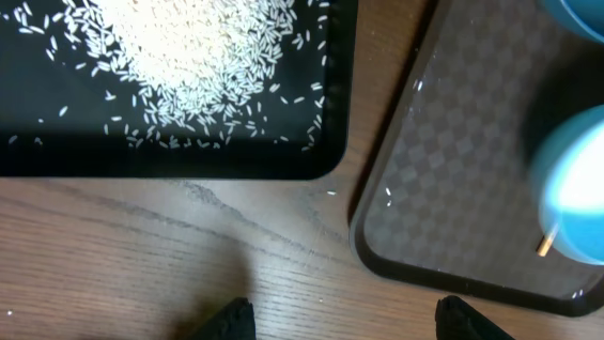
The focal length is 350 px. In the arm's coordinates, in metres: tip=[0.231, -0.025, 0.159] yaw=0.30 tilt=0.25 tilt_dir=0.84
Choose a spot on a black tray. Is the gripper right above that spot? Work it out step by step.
Black tray: pixel (44, 86)
Spot straight below the gripper: (295, 178)
Offset right in the picture ≈ -0.144 m
Offset up in the picture ≈ 0.055 m
Picture right, in the arm's axes = (cos(yaw), sin(yaw)) = (cos(0.30), sin(0.30)) = (0.955, 0.296)
Picture up, in the arm's axes = (-sin(yaw), cos(yaw)) = (-0.296, 0.955)
Move = offset right × picture right + offset up × picture up = -0.144 × (0.955, 0.296) + 0.055 × (-0.296, 0.955) = (-0.154, 0.010) m
Goal = tip + move = (0.231, -0.025) + (-0.154, 0.010) = (0.077, -0.015) m
Distance to move = √((-0.154)² + 0.010²) = 0.154 m
Lined up (within 0.02 m)? 0.154 ≥ 0.02, so no
